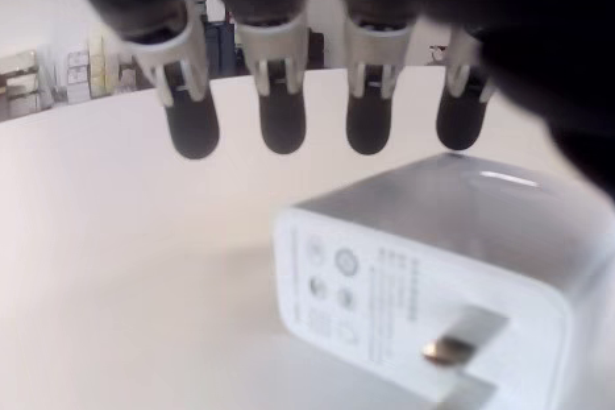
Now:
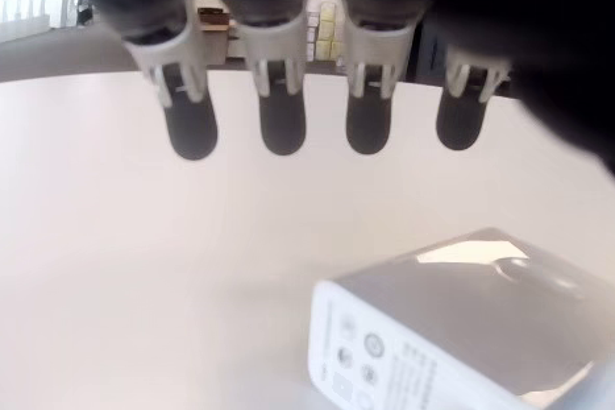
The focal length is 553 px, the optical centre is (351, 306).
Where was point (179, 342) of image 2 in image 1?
[108, 348]
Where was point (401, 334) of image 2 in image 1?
[378, 239]
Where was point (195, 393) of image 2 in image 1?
[153, 391]
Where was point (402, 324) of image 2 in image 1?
[377, 229]
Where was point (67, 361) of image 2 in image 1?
out of view
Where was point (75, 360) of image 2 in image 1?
[3, 404]
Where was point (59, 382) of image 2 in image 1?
out of view
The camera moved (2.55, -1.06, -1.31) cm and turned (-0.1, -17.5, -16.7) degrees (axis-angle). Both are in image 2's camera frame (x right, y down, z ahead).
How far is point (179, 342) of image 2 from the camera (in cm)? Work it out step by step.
In image 1: (108, 348)
Lens distortion: too large to triangulate
Depth ≈ 13.3 cm
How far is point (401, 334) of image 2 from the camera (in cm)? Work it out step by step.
In image 1: (378, 239)
Lens distortion: small
Corrected for the turn = (378, 239) rotated by (0.1, 17.5, 16.7) degrees = (573, 270)
Disparity in x = 573 − 401 = 172 px
Pixels from centre = 573 − 351 = 222 px
Depth = (focal length × move right − pixels from centre × move ahead) ÷ disparity = (553 × 2.55 − 222 × (-1.31)) ÷ 172 = (1410.15 − (-290.82)) ÷ 172 = 1700.97 ÷ 172 = 9.9 cm
